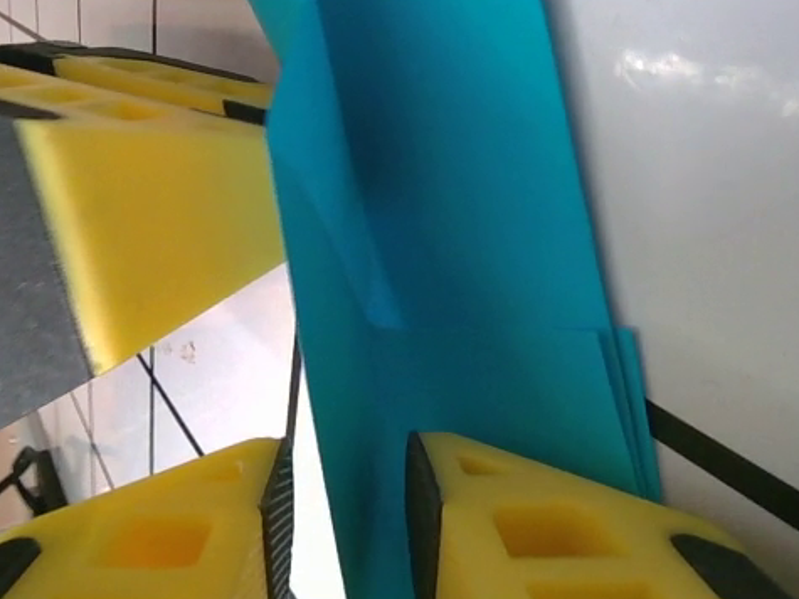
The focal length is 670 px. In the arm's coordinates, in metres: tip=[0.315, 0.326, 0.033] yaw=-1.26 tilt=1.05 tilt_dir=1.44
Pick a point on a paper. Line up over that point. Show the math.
Paper: at (455, 150)
Going straight down, the gripper lands at: (444, 440)
Error right in the image ≈ 0.003 m
Error up in the image ≈ 0.044 m
Image right, in the arm's axes = (cos(yaw), sin(yaw)) = (cos(-1.26), sin(-1.26)) = (0.306, -0.952)
Image up, in the arm's axes = (-sin(yaw), cos(yaw)) = (0.952, 0.306)
Move = error right × image right + error up × image up = 0.003 × (0.306, -0.952) + 0.044 × (0.952, 0.306) = (0.043, 0.011) m
New position = tip + move = (0.315, 0.326) + (0.043, 0.011) = (0.358, 0.337) m
Distance to move = √(0.043² + 0.011²) = 0.044 m
Lined up to begin with (within 0.02 m)? 0.044 ≥ 0.02, so no
